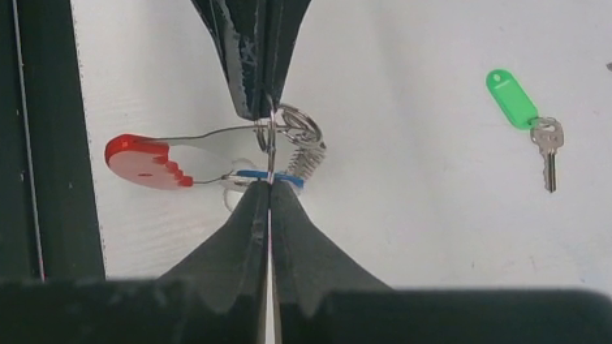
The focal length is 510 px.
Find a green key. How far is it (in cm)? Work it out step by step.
Location: (520, 108)
Edge pixels: (492, 72), (531, 126)
Span in pixels = sqrt((531 - 492)^2 + (126 - 72)^2) = 67 px
Real span: about 4.6 cm
Distance from the camera = focal length * real span / span in pixels = 510 * 4.6 / 67 = 35.0 cm
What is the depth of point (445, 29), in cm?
37.1
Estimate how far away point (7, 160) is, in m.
0.29
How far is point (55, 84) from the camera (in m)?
0.32
